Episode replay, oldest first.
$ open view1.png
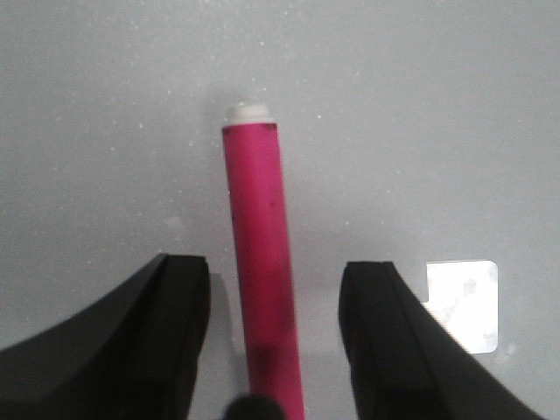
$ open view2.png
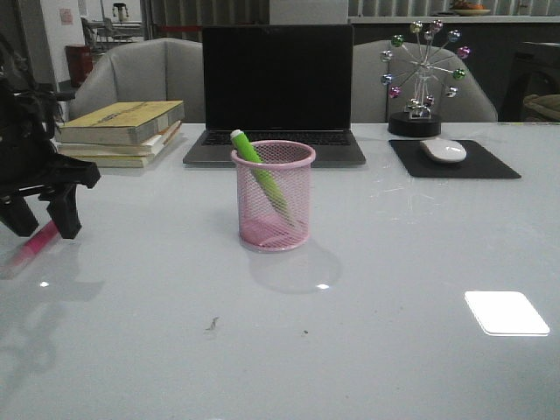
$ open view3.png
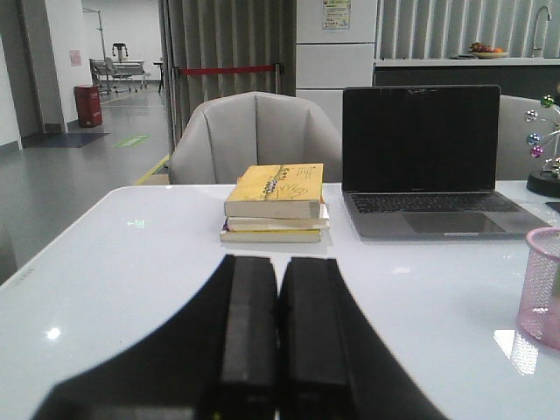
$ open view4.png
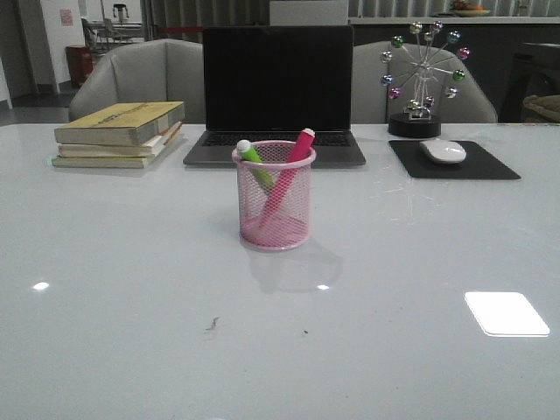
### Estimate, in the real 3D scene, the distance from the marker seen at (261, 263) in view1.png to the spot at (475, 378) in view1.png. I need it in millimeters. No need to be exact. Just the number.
62

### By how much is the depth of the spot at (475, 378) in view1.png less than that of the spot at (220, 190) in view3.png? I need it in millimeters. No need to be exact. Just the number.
829

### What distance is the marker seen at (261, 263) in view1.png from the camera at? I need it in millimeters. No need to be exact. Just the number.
120

